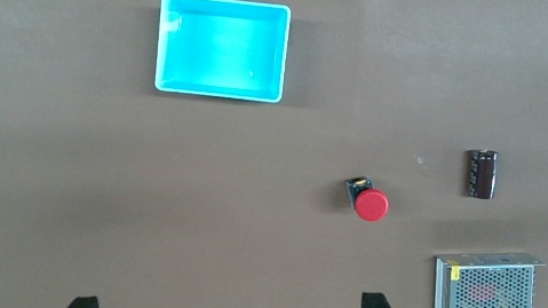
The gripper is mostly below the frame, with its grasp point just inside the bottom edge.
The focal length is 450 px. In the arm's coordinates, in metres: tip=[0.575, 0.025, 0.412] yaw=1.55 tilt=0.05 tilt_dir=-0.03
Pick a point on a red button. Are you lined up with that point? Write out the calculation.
Red button: pixel (370, 204)
Spot straight below the gripper: (253, 142)
Offset right in the picture ≈ 0.135 m
Offset up in the picture ≈ -0.064 m
Picture right, in the arm's axes = (cos(yaw), sin(yaw)) = (cos(1.55), sin(1.55)) = (0.021, 1.000)
Picture up, in the arm's axes = (-sin(yaw), cos(yaw)) = (-1.000, 0.021)
Move = offset right × picture right + offset up × picture up = 0.135 × (0.021, 1.000) + (-0.064) × (-1.000, 0.021) = (0.067, 0.134) m
New position = tip + move = (0.575, 0.025) + (0.067, 0.134) = (0.642, 0.159) m
Distance to move = √(0.067² + 0.134²) = 0.150 m
Lined up (within 0.02 m)? 0.150 ≥ 0.02, so no
